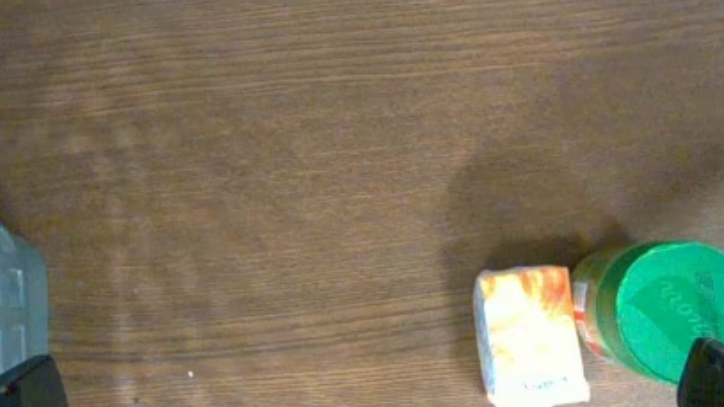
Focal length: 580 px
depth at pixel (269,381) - 14.0 inches
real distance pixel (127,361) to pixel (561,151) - 11.9 inches
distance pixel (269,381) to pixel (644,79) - 12.0 inches
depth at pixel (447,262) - 14.1 inches
